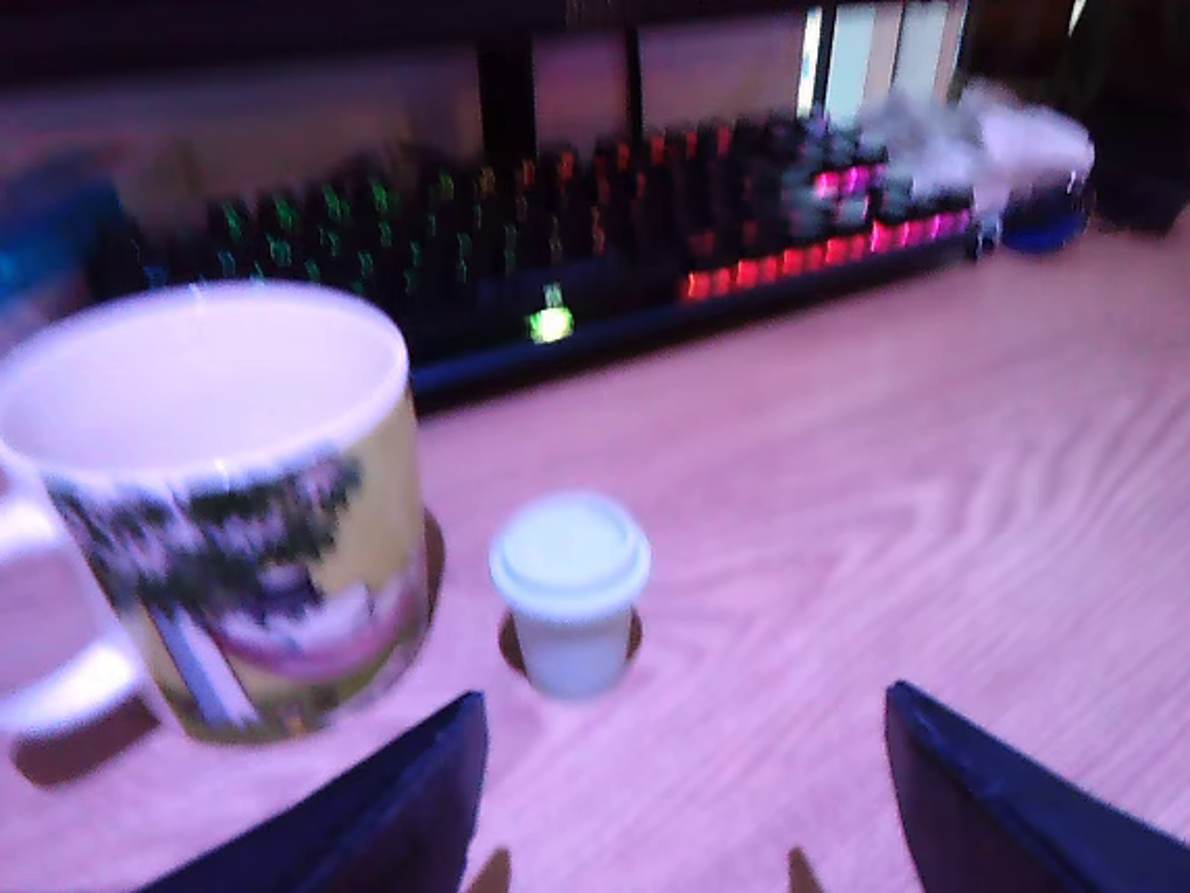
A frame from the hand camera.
Would you need to subtract from the coffee cup's x-coordinate to reach the centre's x?
(A) yes
(B) no
Answer: B
If the coffee cup should be pushed toward the pale grey coffee capsule seen at (568, 592), do the fingers go on its right or left side in the camera image?
(A) right
(B) left
Answer: B
If the pale grey coffee capsule seen at (568, 592) and the coffee cup were moved into a crowded drawer, which would need the smaller clear patch, the pale grey coffee capsule seen at (568, 592) or the coffee cup?
(A) the pale grey coffee capsule
(B) the coffee cup
Answer: A
